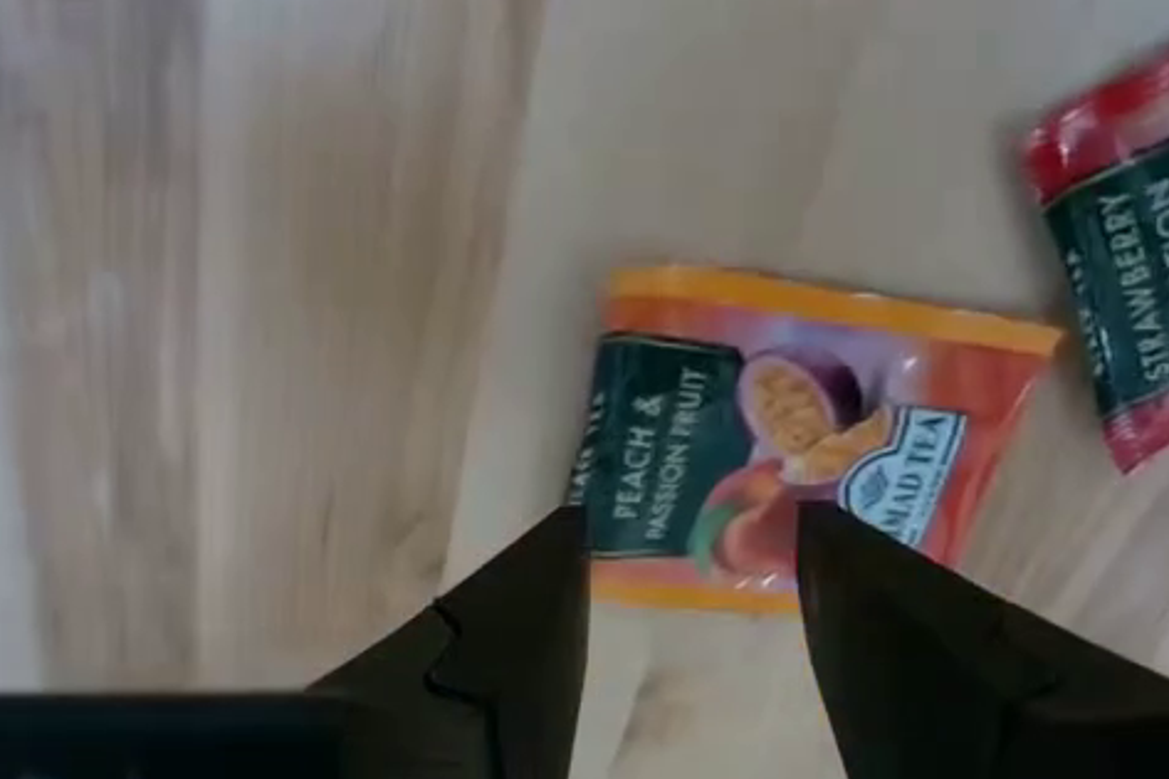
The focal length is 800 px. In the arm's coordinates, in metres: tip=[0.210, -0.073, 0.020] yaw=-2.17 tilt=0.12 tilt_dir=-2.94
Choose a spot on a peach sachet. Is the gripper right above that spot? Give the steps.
Peach sachet: at (804, 436)
Spot straight below the gripper: (667, 433)
Offset right in the picture: about 0.025 m
Offset up in the picture: about -0.002 m
Picture right, in the arm's axes = (cos(yaw), sin(yaw)) = (cos(-2.17), sin(-2.17)) = (-0.564, -0.826)
Picture up, in the arm's axes = (-sin(yaw), cos(yaw)) = (0.826, -0.564)
Move = offset right * picture right + offset up * picture up = 0.025 * (-0.564, -0.826) + (-0.002) * (0.826, -0.564) = (-0.016, -0.020) m
Goal = tip + move = (0.210, -0.073) + (-0.016, -0.020) = (0.194, -0.093) m
Distance to move = sqrt((-0.016)^2 + (-0.020)^2) = 0.026 m
Lined up (within 0.02 m)? 0.026 >= 0.02, so no
